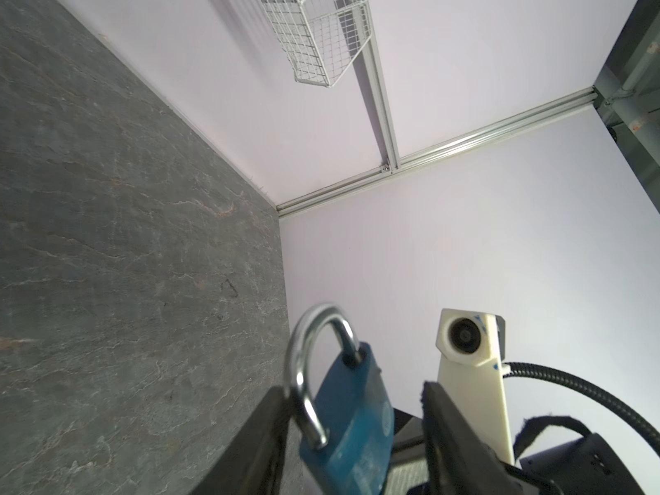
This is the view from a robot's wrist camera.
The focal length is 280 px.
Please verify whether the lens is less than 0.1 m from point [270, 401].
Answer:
yep
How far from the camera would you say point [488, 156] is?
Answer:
76.0 cm
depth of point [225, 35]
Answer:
49.3 cm
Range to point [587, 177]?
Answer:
66.0 cm
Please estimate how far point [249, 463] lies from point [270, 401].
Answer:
2.0 cm
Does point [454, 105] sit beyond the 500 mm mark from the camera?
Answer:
yep
